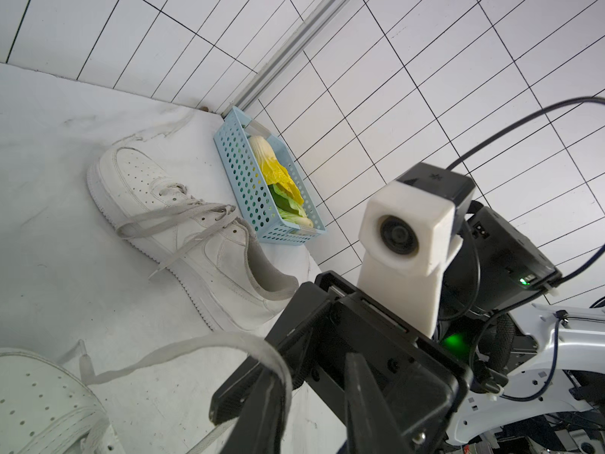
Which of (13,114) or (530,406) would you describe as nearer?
(13,114)

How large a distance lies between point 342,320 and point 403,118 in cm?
57.2

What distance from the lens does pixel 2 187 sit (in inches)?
8.92

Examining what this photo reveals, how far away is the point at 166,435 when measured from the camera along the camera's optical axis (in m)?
0.237

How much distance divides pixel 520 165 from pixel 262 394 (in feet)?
2.267

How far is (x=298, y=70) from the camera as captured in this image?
637mm

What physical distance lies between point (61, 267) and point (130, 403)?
133 millimetres

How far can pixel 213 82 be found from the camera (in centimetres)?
56.3

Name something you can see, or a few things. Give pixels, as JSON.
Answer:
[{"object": "grey-white lace", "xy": [180, 349]}]

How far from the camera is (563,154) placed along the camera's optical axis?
521mm

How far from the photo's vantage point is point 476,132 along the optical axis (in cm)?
55.7

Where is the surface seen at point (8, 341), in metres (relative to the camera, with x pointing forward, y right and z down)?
(0.186, -0.219, 0.079)

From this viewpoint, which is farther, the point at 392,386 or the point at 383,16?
the point at 383,16

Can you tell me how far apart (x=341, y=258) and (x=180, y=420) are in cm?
53.7

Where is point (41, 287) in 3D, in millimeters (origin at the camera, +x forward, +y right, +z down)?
(215, -224, 48)

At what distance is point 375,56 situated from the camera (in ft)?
1.903

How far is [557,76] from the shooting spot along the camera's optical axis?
1.626ft

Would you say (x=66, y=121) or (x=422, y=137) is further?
(x=422, y=137)
